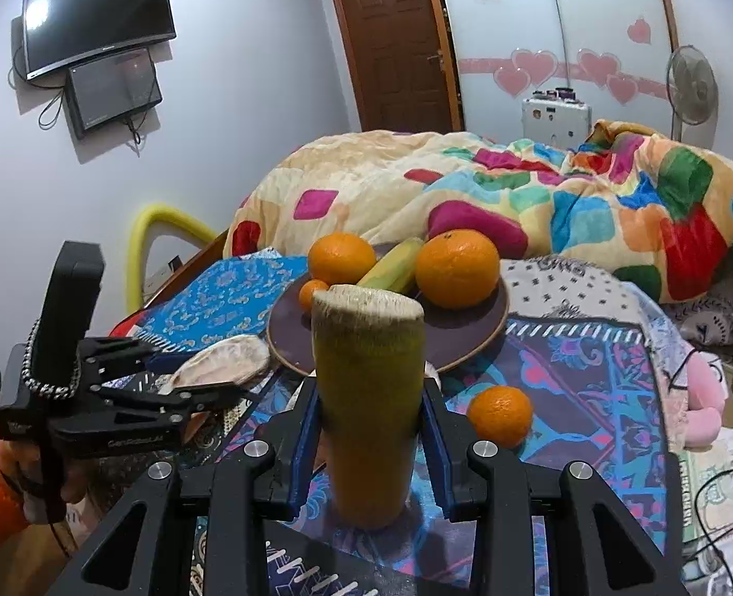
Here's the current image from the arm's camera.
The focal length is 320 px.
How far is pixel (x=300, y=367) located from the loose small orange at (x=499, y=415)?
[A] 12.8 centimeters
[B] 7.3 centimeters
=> [A]
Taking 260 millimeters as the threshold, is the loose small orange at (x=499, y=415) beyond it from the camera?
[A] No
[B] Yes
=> [A]
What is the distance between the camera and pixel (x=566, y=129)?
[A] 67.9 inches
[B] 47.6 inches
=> [B]
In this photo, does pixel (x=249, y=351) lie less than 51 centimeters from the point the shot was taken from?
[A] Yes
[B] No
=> [A]
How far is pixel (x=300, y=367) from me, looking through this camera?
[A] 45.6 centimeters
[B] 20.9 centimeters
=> [B]
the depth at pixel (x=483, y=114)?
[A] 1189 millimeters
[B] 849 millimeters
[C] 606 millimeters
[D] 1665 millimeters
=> [D]
